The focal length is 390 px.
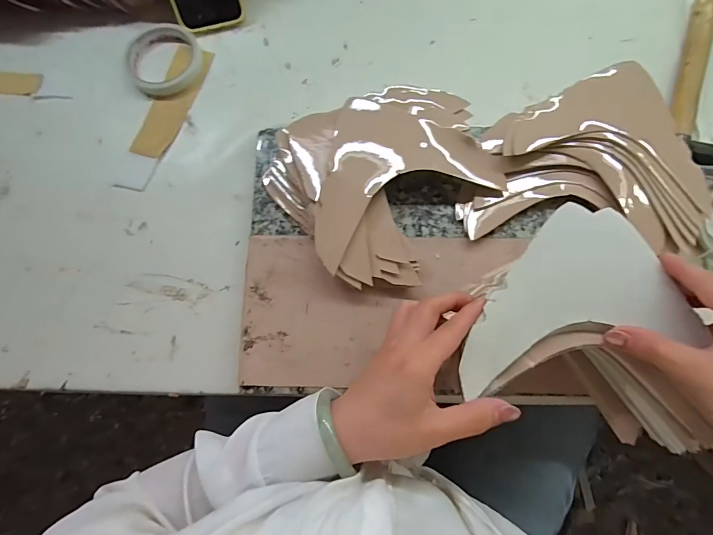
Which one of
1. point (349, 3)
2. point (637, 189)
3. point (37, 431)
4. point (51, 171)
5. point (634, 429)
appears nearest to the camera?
point (634, 429)

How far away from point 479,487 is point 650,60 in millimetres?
547

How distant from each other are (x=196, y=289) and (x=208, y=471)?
183mm

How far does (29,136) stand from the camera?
46.0 centimetres

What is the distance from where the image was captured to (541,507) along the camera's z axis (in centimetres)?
45.8

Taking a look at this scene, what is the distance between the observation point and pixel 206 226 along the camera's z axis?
1.403 ft

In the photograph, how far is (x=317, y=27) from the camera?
487 millimetres

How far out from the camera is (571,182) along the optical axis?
0.395m

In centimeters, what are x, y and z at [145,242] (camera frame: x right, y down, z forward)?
(-23.2, -2.8, 43.2)

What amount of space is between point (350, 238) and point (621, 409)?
11.05 inches

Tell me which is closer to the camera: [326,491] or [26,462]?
[326,491]

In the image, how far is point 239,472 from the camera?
0.970ft

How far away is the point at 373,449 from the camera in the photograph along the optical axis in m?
0.269

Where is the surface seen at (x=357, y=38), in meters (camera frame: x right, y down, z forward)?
(0.002, -0.284, 0.486)

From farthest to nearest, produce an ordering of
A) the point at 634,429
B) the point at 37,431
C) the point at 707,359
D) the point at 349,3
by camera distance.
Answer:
1. the point at 37,431
2. the point at 349,3
3. the point at 634,429
4. the point at 707,359

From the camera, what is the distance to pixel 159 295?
0.415 m

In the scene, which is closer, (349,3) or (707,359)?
(707,359)

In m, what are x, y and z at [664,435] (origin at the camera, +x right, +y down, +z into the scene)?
(0.248, 0.135, 0.316)

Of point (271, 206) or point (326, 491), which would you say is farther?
point (271, 206)

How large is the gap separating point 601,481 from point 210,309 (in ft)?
3.589

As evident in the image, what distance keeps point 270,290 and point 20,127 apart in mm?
367

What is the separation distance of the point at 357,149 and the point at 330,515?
29.5 cm

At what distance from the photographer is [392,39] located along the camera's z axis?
0.485 meters
